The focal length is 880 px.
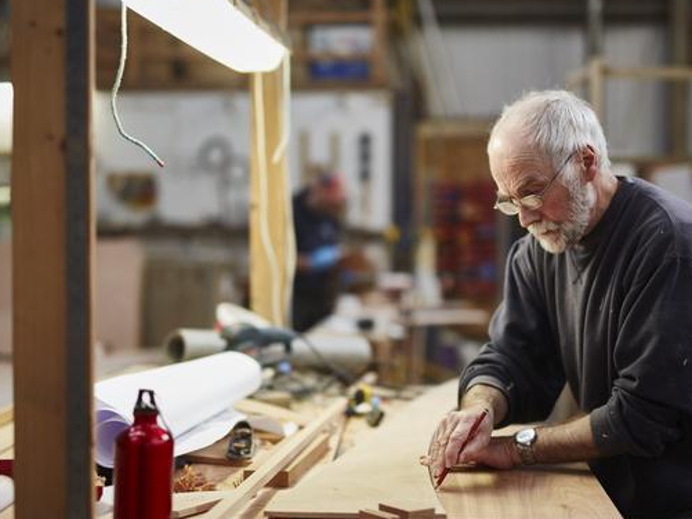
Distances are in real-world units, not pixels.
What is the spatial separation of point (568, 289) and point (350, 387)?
4.21 ft

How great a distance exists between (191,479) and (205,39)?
1.14 metres

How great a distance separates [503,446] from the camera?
6.82ft

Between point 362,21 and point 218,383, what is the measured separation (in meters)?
7.87

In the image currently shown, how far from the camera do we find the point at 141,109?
9922 mm

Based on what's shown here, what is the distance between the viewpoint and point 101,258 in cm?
923

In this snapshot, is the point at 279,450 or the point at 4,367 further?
the point at 4,367

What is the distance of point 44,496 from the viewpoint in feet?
4.93

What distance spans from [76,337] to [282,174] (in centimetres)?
229

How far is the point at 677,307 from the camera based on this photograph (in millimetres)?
1914

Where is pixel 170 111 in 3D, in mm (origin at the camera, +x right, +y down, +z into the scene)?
(-1950, -1654, 9945)

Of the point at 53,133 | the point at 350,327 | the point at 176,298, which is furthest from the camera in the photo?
the point at 176,298

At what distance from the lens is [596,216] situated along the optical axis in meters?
2.19

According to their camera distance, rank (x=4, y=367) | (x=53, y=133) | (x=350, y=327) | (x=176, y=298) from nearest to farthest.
(x=53, y=133) < (x=350, y=327) < (x=4, y=367) < (x=176, y=298)

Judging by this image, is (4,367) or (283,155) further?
(4,367)

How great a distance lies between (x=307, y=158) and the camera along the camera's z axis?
9.81 meters

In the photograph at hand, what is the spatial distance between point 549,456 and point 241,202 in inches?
319

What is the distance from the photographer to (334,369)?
3504mm

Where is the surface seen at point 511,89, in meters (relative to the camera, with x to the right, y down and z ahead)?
(2.25, -2.32, 11.89)

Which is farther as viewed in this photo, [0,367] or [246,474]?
[0,367]

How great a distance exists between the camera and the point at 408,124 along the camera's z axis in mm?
10882

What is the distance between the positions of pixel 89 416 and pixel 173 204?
8613 mm

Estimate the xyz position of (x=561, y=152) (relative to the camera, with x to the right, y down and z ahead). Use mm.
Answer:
(520, -258, 2106)
